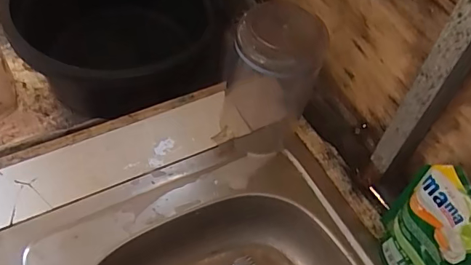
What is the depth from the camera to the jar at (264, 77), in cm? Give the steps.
Edges: (290, 2), (248, 152)
True span parallel to the image plane ≈ 21.7 cm
Apparent span = sqrt((290 - 248)^2 + (152 - 2)^2) = 156 px
Focal length ≈ 420 px
Distance from the camera = focal length * true span / apparent span = 420 * 21.7 / 156 = 58.4 cm
